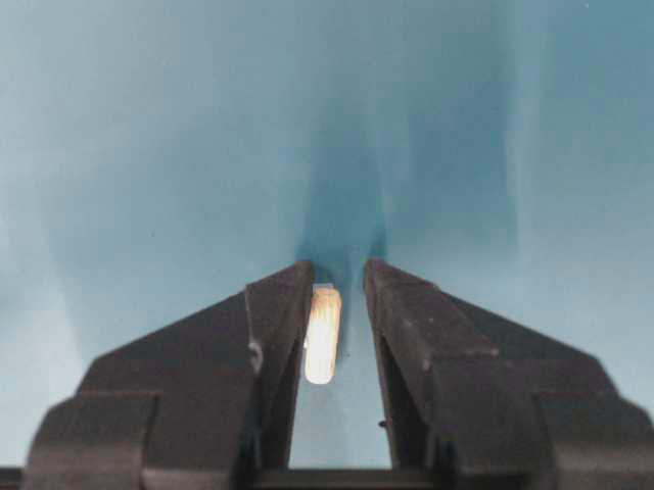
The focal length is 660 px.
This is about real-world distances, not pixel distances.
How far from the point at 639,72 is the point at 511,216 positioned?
4.3 centimetres

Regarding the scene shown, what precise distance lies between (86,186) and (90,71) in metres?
0.027

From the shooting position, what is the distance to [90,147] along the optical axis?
0.155 meters

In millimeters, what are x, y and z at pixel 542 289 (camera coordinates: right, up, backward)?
(55, -9, -166)

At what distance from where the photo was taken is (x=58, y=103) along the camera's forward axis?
6.00 inches

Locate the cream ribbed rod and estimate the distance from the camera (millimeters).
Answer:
(322, 333), 171 millimeters

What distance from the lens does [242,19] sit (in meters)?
0.146

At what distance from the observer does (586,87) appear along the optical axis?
15.1 cm

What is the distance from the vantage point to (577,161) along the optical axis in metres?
0.157

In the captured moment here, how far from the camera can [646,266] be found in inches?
6.46

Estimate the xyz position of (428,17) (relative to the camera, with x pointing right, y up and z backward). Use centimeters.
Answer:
(2.3, 5.2, -14.7)

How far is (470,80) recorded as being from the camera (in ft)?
0.495

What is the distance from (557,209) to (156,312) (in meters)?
0.102

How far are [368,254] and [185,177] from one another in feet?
0.156

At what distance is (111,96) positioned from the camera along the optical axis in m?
0.152
